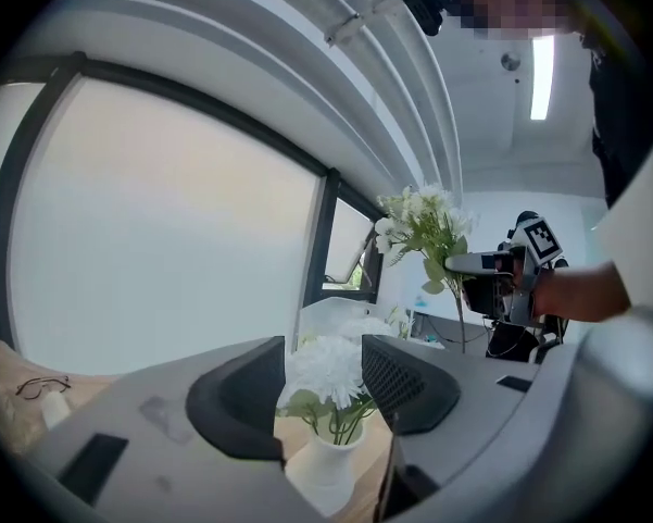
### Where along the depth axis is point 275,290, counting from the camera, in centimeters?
92.6

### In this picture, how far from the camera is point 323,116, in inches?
24.0

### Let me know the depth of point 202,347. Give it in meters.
0.644

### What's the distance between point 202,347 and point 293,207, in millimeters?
924

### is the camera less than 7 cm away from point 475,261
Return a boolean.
False

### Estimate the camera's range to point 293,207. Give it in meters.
0.961

